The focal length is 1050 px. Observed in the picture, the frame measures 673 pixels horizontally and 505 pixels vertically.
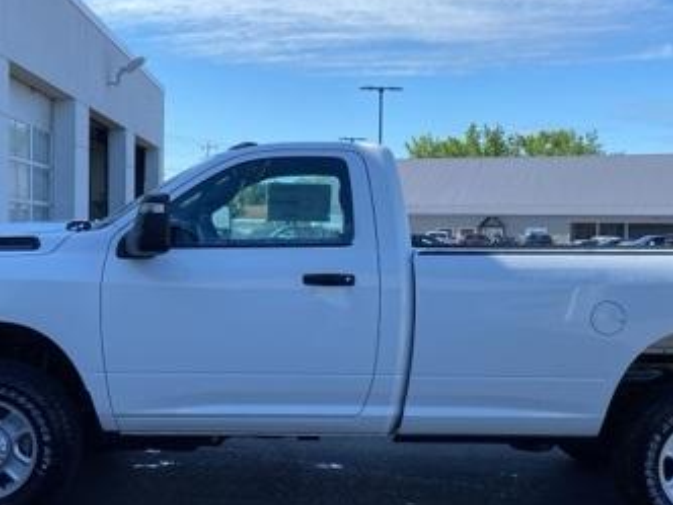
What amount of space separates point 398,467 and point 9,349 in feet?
9.04

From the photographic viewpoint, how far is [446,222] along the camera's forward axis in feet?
176

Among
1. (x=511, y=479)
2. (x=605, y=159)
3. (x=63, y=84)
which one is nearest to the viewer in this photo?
(x=511, y=479)

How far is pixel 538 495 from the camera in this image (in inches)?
257

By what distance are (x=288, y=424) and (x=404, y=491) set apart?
130cm

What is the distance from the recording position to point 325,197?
568 centimetres

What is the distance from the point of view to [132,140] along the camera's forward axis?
26130mm

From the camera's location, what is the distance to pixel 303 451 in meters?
7.59

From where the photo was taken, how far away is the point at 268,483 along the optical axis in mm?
6685

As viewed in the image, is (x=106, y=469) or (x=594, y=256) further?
(x=106, y=469)

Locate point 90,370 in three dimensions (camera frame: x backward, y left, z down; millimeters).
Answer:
(-5529, 1285, 614)

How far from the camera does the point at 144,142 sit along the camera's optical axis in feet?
95.7

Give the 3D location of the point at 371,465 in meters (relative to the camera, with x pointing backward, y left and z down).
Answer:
(-7.22, -0.24, 1.46)

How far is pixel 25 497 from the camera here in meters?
5.50

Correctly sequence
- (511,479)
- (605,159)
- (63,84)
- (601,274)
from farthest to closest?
(605,159)
(63,84)
(511,479)
(601,274)

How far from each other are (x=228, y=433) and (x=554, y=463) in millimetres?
2837

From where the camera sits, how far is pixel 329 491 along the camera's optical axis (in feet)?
21.3

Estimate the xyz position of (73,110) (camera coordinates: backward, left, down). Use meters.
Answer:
(-19.49, 4.83, -2.61)

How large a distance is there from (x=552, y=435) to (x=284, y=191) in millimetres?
1938

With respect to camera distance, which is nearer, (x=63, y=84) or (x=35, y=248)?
(x=35, y=248)

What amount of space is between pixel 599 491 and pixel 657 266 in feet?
6.16

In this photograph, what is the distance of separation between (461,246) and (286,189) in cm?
100
